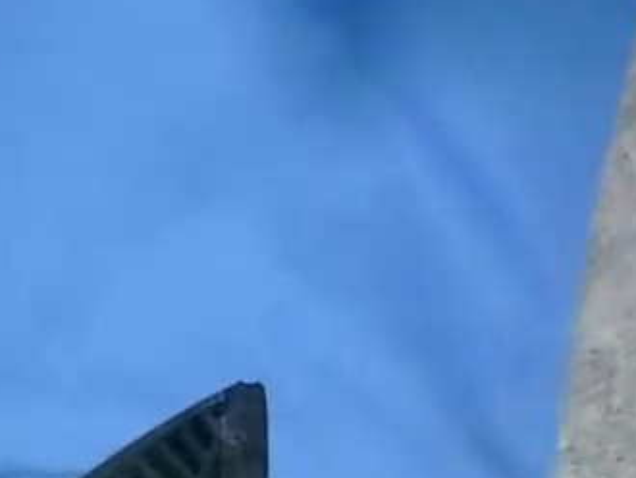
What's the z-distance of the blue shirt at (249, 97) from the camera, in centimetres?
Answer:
About 18.8 centimetres
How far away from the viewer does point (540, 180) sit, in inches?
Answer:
About 7.4 inches
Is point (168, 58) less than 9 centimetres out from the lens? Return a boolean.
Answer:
False
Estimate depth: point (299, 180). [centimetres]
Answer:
About 19.3 centimetres
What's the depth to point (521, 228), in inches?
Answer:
About 7.6 inches
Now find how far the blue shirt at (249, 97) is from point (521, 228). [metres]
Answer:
About 0.066 metres
